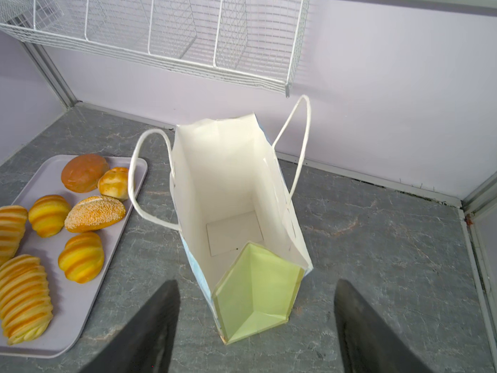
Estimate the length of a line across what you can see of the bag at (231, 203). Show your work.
True size ~ 32.9 cm
Endpoints: (213, 120), (260, 331)
Size in pixels = sqrt((260 - 213)**2 + (331 - 120)**2) = 216 px
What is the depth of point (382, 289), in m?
0.438
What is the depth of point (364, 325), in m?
0.078
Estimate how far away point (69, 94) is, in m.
0.780
